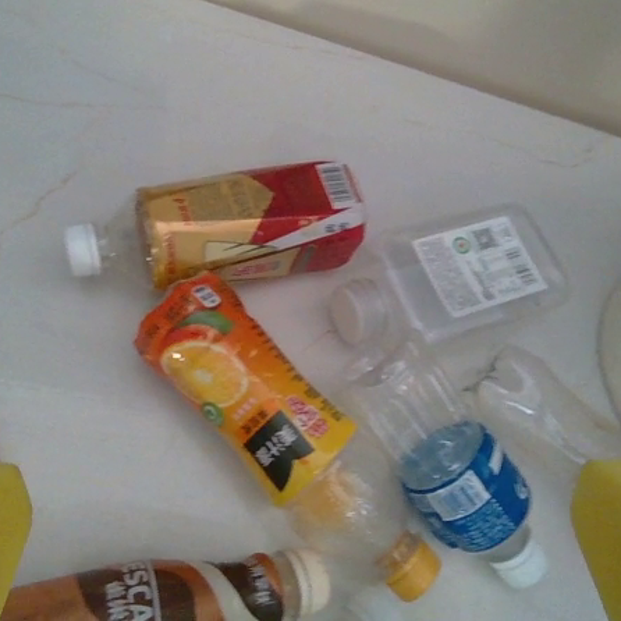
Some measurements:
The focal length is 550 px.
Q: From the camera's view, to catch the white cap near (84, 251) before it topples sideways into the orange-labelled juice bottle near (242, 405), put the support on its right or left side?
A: right
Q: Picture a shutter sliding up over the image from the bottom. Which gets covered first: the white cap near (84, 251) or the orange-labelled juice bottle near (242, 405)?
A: the orange-labelled juice bottle
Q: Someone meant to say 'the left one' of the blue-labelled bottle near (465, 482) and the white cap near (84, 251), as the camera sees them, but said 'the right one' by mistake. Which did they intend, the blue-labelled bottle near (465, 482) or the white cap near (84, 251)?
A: the white cap
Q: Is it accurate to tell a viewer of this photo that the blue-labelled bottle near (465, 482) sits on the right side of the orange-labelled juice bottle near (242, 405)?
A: yes
